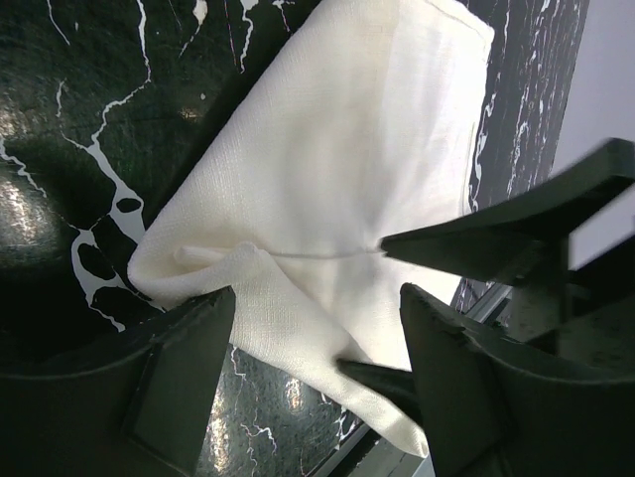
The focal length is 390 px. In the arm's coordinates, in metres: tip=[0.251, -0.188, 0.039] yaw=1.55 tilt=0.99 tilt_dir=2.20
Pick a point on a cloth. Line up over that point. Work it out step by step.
Cloth: pixel (344, 151)
Going straight down, the gripper lands at: (274, 277)
Error right in the image ≈ 0.057 m
Error up in the image ≈ 0.046 m
Image right, in the arm's axes = (cos(yaw), sin(yaw)) = (cos(1.55), sin(1.55)) = (0.021, 1.000)
Image up, in the arm's axes = (-sin(yaw), cos(yaw)) = (-1.000, 0.021)
Move = error right × image right + error up × image up = 0.057 × (0.021, 1.000) + 0.046 × (-1.000, 0.021) = (-0.045, 0.058) m
New position = tip + move = (0.251, -0.188) + (-0.045, 0.058) = (0.206, -0.130) m
Length of the move = √((-0.045)² + 0.058²) = 0.073 m
Lined up before the move (within 0.02 m)? 0.073 ≥ 0.02, so no
